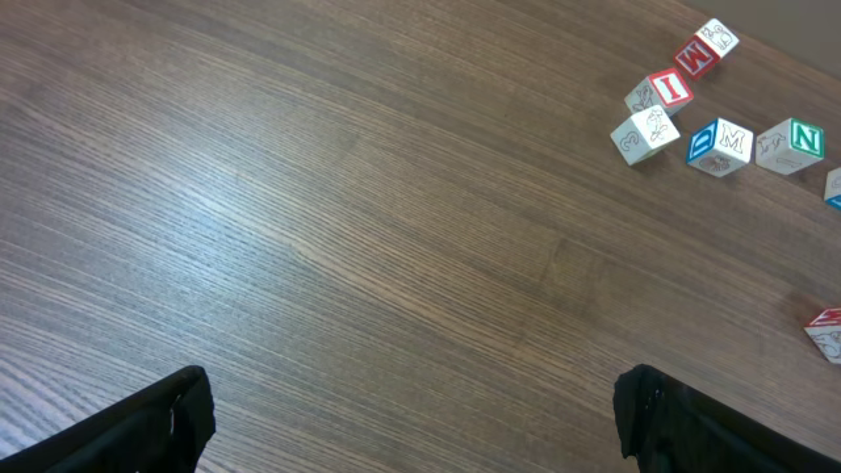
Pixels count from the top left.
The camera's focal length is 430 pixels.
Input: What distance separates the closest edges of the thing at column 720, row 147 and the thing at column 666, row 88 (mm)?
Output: 22
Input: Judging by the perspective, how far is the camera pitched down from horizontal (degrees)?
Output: 71
